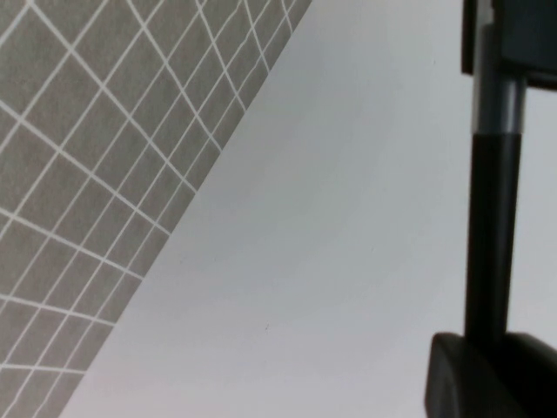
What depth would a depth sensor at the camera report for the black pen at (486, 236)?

~9.8 cm

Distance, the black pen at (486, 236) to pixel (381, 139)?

~45.9 cm

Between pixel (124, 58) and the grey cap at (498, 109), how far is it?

~32.4 cm

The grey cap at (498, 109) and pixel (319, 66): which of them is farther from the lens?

pixel (319, 66)

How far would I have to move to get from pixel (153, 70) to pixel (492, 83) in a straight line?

~34.8 cm

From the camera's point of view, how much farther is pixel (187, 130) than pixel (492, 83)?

~40.3 cm

